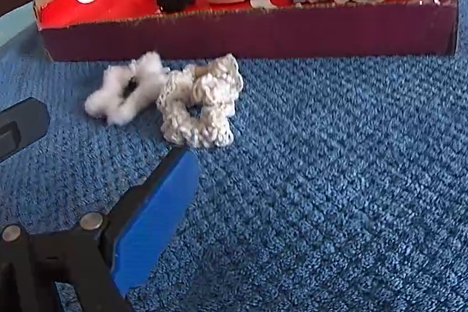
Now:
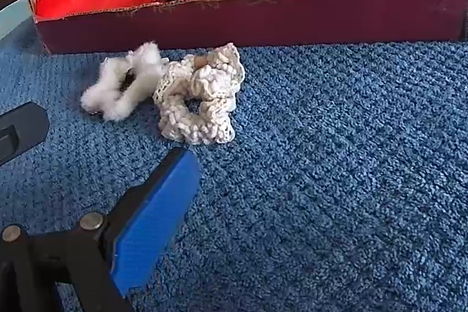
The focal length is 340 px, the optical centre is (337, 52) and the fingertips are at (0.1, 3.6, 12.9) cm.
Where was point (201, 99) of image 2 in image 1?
[202, 105]
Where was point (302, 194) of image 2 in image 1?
[296, 192]
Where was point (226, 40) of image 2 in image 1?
[226, 51]
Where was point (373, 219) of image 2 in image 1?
[362, 215]
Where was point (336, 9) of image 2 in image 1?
[329, 24]
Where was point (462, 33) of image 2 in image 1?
[449, 48]
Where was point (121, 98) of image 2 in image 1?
[125, 104]
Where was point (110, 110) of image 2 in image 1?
[114, 115]
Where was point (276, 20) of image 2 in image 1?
[273, 34]
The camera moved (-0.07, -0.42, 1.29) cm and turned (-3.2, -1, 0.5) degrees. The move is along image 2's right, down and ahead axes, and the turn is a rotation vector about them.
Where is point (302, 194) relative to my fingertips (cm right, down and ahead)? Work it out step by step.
In image 1: (296, 192)
Lens distortion: noticeable, but triangulation still works here
Corrected for the turn = (296, 192) rotated by (3.2, 1, -0.5) degrees = (304, 170)
Shift in y = 170 − 194 = -24 px
Pixels from centre = 170 − 52 = 118 px
Depth = (focal length × move down − pixels from centre × move ahead) / shift = (340 × (-0.42) − 118 × 1.29) / (-24) = (-142.8 − 152.22) / (-24) = -295.02 / (-24) = 12.3 cm
Right of the camera ≈ -1.3 cm
Down from the camera ≈ 5.5 cm
From the fingertips = (right, down, depth) − fingertips = (-1.3, 5.5, 12.3) − (0.1, 3.6, 12.9) = (-1.4, 1.9, -0.6) cm
Would the fingertips close on that exact spot? maybe
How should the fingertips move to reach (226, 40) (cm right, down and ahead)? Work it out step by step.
In image 1: (226, 51)
Lens distortion: small
Corrected for the turn = (226, 51) rotated by (3.2, 1, -0.5) degrees = (232, 33)
Shift in y = 33 − 40 = -7 px, too small to triangulate
Estimated depth ≈ 22.1 cm
Right of the camera ≈ -7.5 cm
Down from the camera ≈ -0.9 cm
From the fingertips = (right, down, depth) − fingertips = (-7.5, -0.9, 22.1) − (0.1, 3.6, 12.9) = (-7.6, -4.5, 9.2) cm
Would the fingertips close on that exact spot? no
